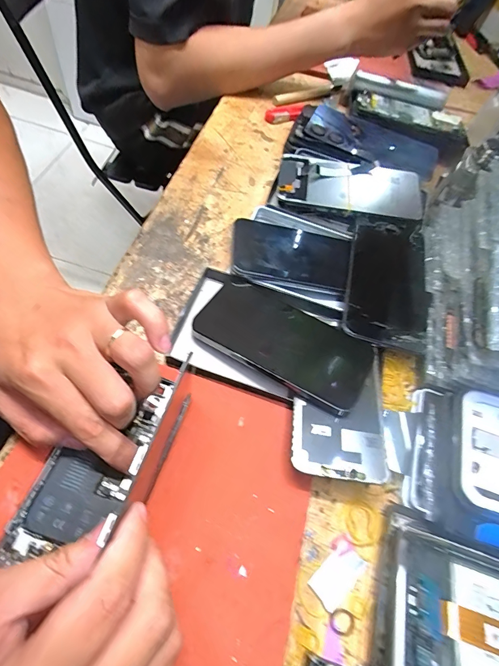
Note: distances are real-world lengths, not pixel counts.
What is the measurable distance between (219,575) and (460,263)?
12.33 inches

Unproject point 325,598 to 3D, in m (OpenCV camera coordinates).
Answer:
(0.049, 0.171, 0.236)

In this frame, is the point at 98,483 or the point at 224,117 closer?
the point at 98,483

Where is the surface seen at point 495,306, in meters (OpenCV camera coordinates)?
(0.169, -0.018, 0.252)

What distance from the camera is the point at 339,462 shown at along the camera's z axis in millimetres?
255

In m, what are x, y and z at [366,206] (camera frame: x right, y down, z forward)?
(0.126, -0.137, 0.395)

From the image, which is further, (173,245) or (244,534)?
(173,245)

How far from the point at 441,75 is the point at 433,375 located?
586mm

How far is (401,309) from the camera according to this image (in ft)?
1.543

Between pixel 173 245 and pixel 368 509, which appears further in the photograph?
pixel 173 245

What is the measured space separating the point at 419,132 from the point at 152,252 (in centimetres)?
39.7

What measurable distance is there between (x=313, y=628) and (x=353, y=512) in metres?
0.075

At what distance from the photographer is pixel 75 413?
0.715ft

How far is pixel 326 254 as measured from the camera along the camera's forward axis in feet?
1.213

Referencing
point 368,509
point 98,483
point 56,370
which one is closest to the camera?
point 56,370

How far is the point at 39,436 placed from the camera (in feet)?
0.752

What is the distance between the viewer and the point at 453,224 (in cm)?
34.6

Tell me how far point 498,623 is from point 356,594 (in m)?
0.079

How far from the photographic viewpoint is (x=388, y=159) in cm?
44.7

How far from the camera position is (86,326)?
0.227m

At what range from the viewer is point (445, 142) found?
48.7 cm

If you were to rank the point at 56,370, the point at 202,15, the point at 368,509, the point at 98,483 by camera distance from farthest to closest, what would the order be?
the point at 202,15 > the point at 368,509 > the point at 98,483 > the point at 56,370

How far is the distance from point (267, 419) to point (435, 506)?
131 mm
